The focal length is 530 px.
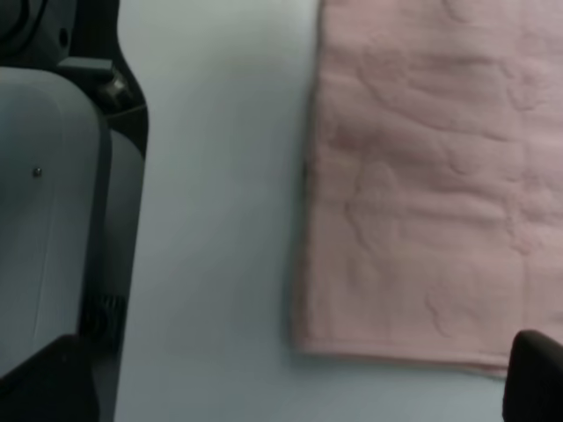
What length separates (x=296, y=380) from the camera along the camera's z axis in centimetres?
28.0

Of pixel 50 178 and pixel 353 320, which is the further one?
pixel 50 178

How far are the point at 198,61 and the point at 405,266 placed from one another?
0.534ft

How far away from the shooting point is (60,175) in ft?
1.524

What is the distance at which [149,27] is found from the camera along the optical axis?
0.309 meters

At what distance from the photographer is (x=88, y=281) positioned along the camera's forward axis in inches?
18.32

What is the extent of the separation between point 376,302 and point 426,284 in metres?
0.029

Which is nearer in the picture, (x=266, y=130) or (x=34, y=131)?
(x=266, y=130)

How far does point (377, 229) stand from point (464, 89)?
0.320 feet

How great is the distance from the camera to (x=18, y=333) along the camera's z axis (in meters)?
0.444

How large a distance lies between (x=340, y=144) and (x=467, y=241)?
0.087 meters

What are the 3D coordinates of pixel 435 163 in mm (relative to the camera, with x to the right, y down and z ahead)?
(84, -28, 300)

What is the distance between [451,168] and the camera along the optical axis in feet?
0.990

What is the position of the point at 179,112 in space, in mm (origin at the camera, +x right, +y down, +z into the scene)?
(-59, -56, 301)

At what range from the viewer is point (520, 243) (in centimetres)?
29.8

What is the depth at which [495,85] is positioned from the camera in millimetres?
310

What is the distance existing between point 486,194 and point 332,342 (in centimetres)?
12.0

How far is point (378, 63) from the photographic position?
30.4 centimetres

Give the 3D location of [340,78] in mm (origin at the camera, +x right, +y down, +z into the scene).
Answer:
(32, -75, 300)

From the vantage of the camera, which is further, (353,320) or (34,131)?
(34,131)

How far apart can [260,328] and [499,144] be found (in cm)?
16.9
